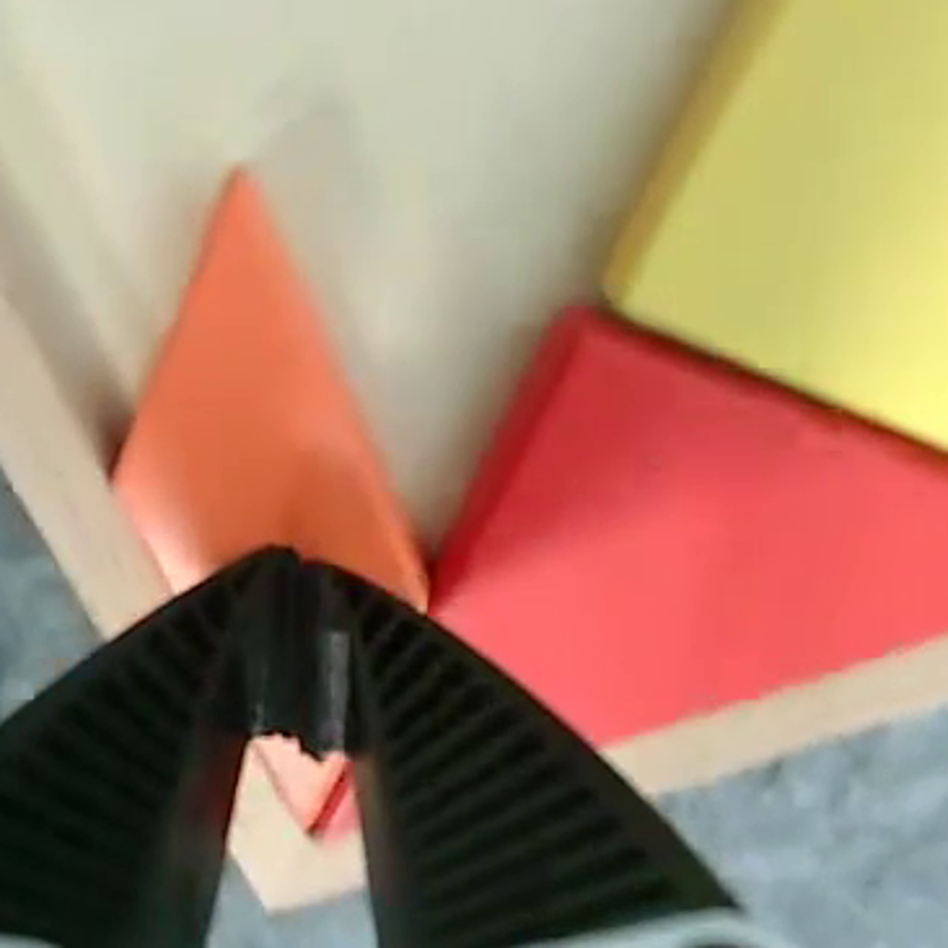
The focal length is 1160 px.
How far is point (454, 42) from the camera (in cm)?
10.8
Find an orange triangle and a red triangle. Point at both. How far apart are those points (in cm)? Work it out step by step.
Orange triangle: pixel (249, 451), depth ≈ 11.5 cm
Red triangle: pixel (682, 542), depth ≈ 11.8 cm
Gap across the image ≈ 4.5 cm
Depth gap = 11.8 − 11.5 = 0.3 cm
Distance = √(gap across the image² + depth gap²) = √(4.5² + 0.3²) = 4.5 cm
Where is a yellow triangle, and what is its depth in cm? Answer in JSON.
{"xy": [894, 213], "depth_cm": 10.6}
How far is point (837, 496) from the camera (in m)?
0.117
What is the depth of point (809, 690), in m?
0.127
